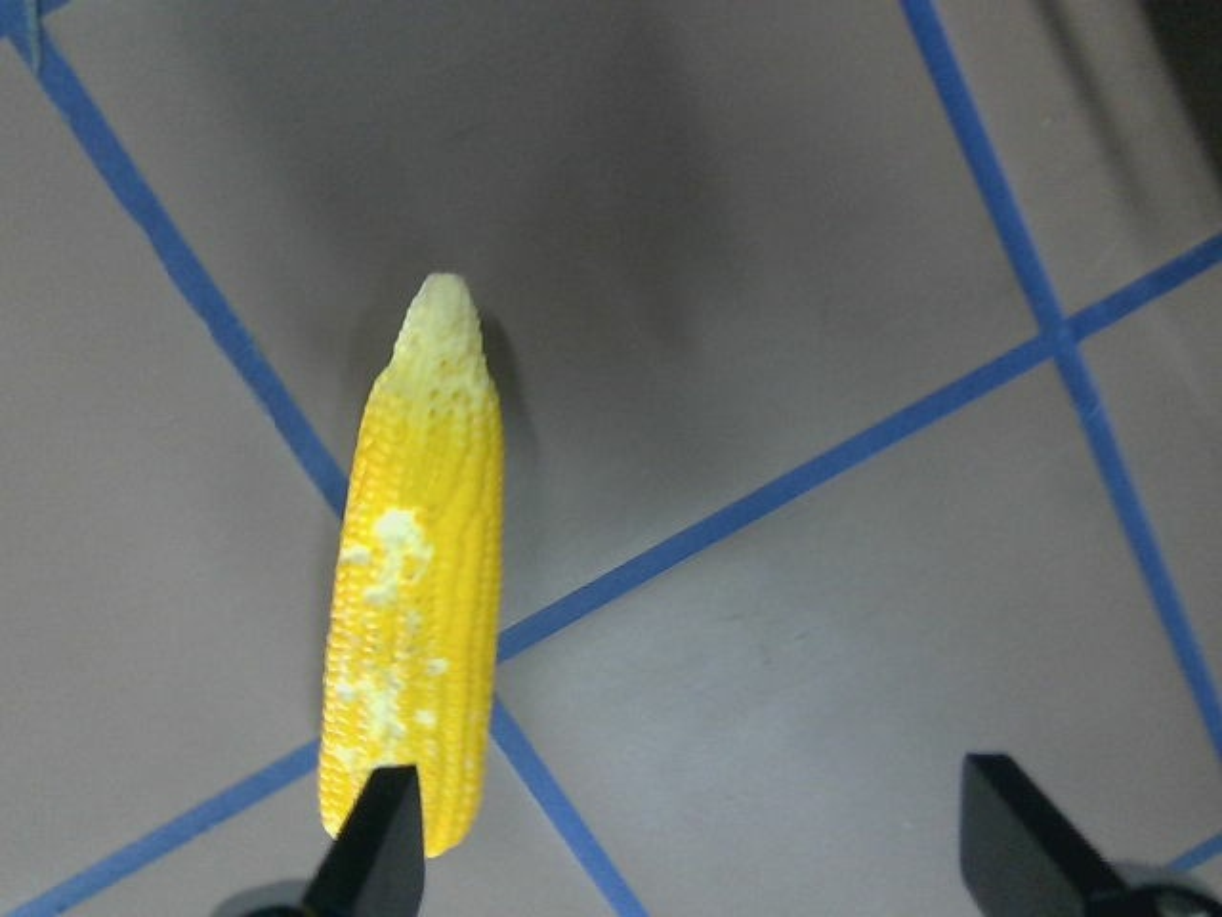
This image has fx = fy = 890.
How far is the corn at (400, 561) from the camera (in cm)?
26.4
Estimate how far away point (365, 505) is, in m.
0.26
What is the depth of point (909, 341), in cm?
30.6
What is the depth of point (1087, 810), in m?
0.36
